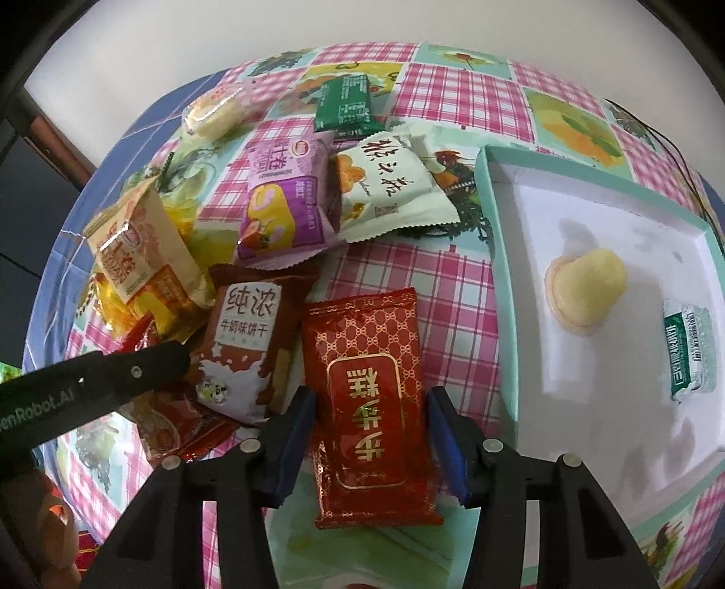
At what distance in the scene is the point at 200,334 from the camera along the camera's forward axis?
0.468 ft

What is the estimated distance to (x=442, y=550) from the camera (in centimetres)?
10.0

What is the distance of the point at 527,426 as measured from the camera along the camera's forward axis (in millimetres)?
113

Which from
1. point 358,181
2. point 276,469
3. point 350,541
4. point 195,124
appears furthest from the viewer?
point 195,124

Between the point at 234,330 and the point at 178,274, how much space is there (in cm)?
5.0

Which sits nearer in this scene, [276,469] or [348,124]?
[276,469]

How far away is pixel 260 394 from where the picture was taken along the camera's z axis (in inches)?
4.38

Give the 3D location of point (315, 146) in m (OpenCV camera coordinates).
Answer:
(-0.031, -0.103, 0.141)

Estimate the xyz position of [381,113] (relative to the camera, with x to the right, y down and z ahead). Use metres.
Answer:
(0.012, -0.170, 0.185)

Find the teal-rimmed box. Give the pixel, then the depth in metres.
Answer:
(499, 281), 0.120 metres

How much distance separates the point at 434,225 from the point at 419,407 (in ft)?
0.328

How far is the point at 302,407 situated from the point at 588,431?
146 millimetres

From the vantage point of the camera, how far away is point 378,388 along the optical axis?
116 mm

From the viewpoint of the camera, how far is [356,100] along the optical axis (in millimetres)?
159

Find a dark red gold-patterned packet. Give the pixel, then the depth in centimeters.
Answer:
[369, 399], 11.5 centimeters

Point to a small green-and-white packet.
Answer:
(691, 354)

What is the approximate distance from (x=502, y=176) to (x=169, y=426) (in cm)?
23.3

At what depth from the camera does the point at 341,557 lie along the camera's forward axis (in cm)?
10.3

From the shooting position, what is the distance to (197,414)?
10.8 cm

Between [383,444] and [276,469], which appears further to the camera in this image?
[383,444]
